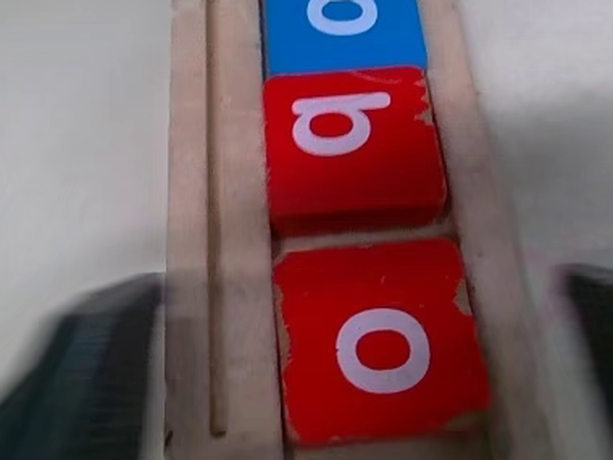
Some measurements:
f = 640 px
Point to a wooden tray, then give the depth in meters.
(526, 420), 0.10 m
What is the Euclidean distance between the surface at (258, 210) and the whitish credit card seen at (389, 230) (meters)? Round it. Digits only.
Not found.
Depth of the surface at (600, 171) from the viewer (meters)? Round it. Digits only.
0.12
